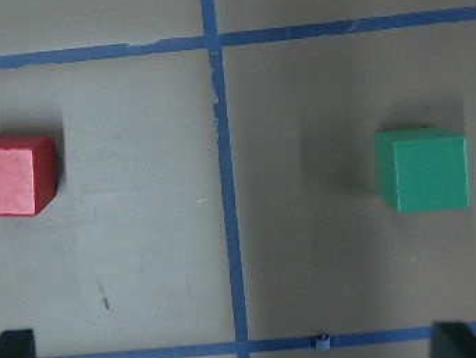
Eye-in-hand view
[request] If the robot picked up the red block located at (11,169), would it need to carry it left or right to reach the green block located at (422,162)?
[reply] right
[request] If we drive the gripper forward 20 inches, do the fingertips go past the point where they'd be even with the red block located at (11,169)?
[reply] yes
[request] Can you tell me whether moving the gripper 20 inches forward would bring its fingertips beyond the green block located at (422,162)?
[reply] yes
